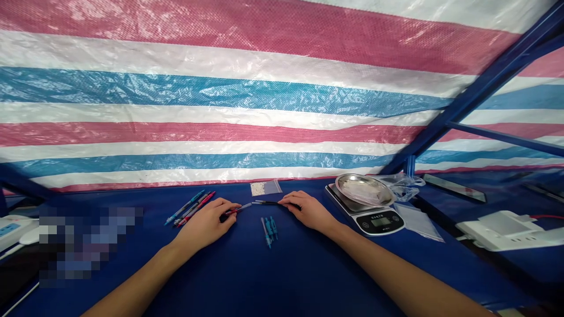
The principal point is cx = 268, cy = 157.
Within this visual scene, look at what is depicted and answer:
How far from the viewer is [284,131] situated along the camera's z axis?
0.386 m

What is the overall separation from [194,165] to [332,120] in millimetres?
453

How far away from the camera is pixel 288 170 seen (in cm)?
51.4

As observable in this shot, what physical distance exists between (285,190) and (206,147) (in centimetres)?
31.3

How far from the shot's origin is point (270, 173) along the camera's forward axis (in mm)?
508

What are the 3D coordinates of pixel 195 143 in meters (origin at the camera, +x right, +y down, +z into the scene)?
(-0.218, -0.057, 0.412)

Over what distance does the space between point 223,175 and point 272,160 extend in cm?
18.8

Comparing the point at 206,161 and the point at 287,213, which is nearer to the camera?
the point at 287,213

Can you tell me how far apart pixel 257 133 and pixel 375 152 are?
0.388m

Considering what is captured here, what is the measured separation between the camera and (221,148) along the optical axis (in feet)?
1.414

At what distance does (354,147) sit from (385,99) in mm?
181

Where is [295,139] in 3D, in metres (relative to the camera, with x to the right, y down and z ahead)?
(0.080, -0.073, 0.413)

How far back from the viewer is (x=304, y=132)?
0.383m

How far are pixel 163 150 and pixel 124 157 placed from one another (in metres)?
0.127

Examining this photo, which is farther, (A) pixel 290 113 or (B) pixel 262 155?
(B) pixel 262 155

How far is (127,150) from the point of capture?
0.398 meters

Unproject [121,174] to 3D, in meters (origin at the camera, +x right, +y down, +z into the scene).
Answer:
(-0.470, 0.069, 0.442)

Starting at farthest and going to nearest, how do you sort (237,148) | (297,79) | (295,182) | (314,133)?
(295,182), (237,148), (314,133), (297,79)

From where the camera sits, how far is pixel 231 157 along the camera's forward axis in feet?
1.503

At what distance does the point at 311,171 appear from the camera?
1.677 ft

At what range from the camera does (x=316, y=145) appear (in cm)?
45.4

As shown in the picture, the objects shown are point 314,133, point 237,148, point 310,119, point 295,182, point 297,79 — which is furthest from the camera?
point 295,182

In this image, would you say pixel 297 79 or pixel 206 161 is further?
pixel 206 161
